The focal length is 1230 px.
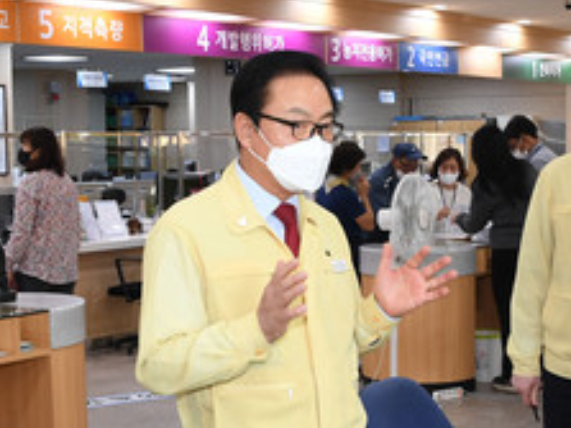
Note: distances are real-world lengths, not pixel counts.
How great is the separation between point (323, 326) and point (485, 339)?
631 centimetres

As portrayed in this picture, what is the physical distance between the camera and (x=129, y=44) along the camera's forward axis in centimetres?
1118

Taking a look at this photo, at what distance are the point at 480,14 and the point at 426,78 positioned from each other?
6587 millimetres

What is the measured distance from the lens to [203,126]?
1420 centimetres

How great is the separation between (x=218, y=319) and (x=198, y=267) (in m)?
0.11

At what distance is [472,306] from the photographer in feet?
27.6

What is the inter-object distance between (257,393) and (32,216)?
5701 mm

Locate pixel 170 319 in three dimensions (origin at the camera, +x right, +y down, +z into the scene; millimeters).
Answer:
(-222, 203, 2390)

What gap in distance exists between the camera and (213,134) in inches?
481

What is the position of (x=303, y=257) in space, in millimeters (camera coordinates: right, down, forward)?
(38, 91, 2566)

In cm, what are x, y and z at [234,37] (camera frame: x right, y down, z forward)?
(-48, -169, 1209)

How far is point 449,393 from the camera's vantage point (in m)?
8.15

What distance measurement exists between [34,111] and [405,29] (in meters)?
9.33

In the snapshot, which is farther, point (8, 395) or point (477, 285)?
point (477, 285)

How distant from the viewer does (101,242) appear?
10264 mm

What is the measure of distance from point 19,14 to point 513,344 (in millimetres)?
7594

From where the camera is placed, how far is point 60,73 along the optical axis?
21983 millimetres

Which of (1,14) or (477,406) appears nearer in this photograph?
(477,406)

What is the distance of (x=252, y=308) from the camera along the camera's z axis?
8.21 feet

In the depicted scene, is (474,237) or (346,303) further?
(474,237)

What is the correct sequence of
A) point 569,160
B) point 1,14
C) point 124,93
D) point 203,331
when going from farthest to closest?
point 124,93 → point 1,14 → point 569,160 → point 203,331

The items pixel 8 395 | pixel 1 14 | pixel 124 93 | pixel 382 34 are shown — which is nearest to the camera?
pixel 8 395

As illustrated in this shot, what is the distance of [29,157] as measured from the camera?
7927 mm
